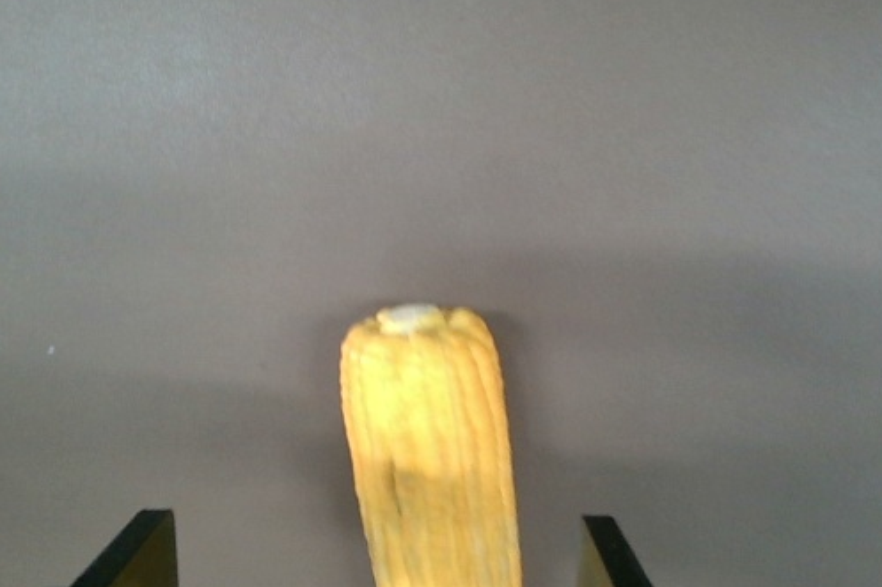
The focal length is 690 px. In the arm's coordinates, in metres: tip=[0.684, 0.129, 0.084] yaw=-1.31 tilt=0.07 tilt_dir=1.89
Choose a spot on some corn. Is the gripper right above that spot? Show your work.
Corn: pixel (421, 380)
Going straight down, the gripper lands at: (401, 465)
Offset right in the image ~ 0.006 m
Offset up in the image ~ 0.025 m
Image right, in the arm's axes = (cos(yaw), sin(yaw)) = (cos(-1.31), sin(-1.31)) = (0.258, -0.966)
Image up, in the arm's axes = (-sin(yaw), cos(yaw)) = (0.966, 0.258)
Move = offset right * image right + offset up * image up = 0.006 * (0.258, -0.966) + 0.025 * (0.966, 0.258) = (0.026, 0.001) m
Target = tip + move = (0.684, 0.129) + (0.026, 0.001) = (0.710, 0.130) m
Distance to move = sqrt(0.026**2 + 0.001**2) = 0.026 m
Lined up (within 0.02 m)? 0.026 >= 0.02, so no
